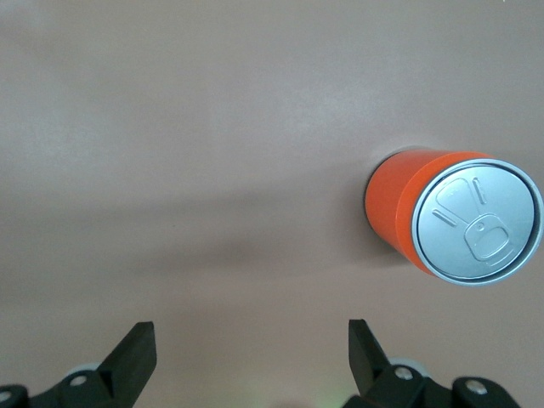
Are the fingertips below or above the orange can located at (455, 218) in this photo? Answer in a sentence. In the photo, the fingertips are below the orange can located at (455, 218).
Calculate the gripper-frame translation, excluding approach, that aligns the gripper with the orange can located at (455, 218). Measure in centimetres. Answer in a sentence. Correction is 24.0 centimetres to the right and 1.4 centimetres up.
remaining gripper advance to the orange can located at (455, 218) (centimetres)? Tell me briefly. 24.8 centimetres along the approach axis.
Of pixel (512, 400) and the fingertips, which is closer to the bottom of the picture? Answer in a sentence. Pixel (512, 400) is nearer the bottom of the picture than the fingertips.
